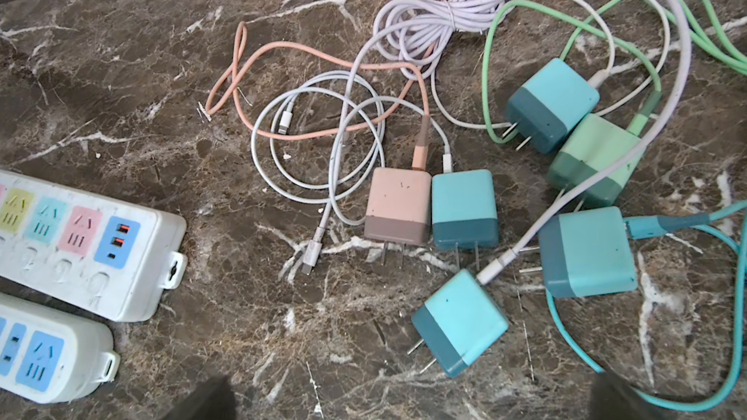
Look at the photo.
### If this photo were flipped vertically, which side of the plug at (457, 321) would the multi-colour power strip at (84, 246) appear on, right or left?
Left

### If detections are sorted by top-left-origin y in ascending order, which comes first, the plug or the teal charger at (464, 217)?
The teal charger

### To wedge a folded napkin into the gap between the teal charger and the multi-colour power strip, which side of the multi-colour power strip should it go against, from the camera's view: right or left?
Right

